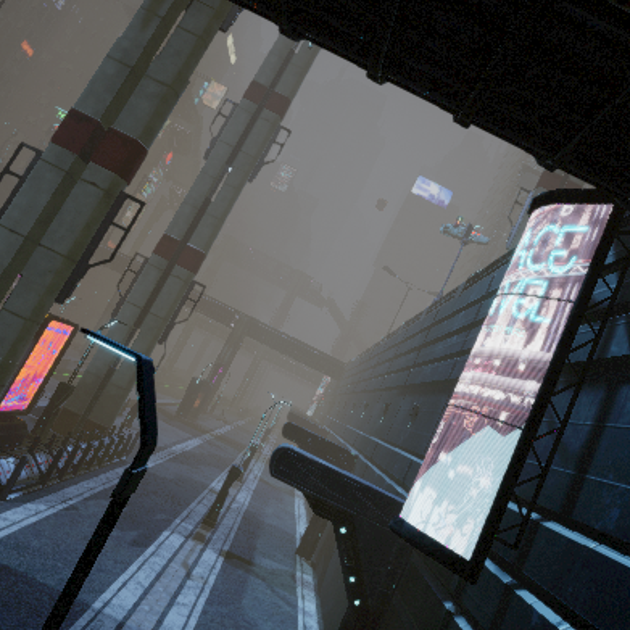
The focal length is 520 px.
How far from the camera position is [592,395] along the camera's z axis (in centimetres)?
743

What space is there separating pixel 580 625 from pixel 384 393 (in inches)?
796

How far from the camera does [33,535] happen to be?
13350 millimetres

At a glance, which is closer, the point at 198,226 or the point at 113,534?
the point at 113,534

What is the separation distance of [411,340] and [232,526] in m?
11.4

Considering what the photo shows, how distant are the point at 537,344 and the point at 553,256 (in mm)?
2532

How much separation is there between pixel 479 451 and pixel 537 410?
334cm

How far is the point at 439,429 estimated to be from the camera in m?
14.0

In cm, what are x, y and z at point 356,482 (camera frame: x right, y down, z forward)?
(94, 363, 1103)

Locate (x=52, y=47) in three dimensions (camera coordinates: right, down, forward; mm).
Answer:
(-36860, -37798, 76284)

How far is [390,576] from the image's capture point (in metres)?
10.7

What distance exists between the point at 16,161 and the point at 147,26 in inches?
2639

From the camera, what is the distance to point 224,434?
5092 cm

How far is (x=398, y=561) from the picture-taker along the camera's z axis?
1076 centimetres

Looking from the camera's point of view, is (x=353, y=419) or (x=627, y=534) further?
(x=353, y=419)

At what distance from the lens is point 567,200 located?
8.86 metres

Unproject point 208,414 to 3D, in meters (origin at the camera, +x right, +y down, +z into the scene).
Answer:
(-12.31, 11.85, 61.44)

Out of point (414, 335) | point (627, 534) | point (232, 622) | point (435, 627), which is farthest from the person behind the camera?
point (414, 335)

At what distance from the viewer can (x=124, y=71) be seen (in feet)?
47.8

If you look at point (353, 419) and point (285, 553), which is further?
point (353, 419)

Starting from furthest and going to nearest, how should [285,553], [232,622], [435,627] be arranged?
[285,553], [232,622], [435,627]

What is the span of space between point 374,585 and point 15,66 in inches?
2760

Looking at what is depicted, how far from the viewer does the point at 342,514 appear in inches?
437
